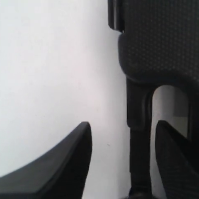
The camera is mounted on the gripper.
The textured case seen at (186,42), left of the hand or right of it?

right

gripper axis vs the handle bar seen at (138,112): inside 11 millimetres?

No

